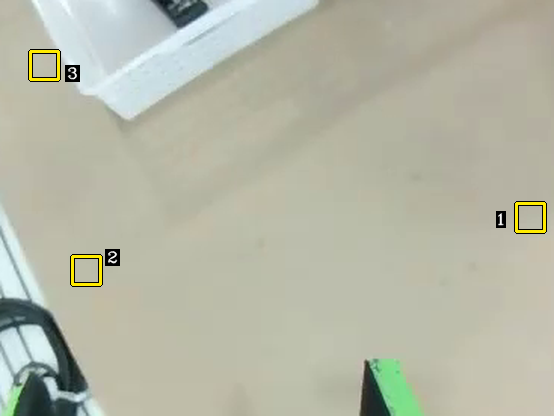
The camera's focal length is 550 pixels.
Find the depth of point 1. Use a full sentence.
The camera is separated from point 1 by 38.3 cm.

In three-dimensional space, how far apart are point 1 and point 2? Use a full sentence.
Point 2 lies at a distance from point 1 of about 34.2 cm.

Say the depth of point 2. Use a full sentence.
The range from the camera to point 2 is 40.8 cm.

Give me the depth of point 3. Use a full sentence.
The depth of point 3 is 46.8 cm.

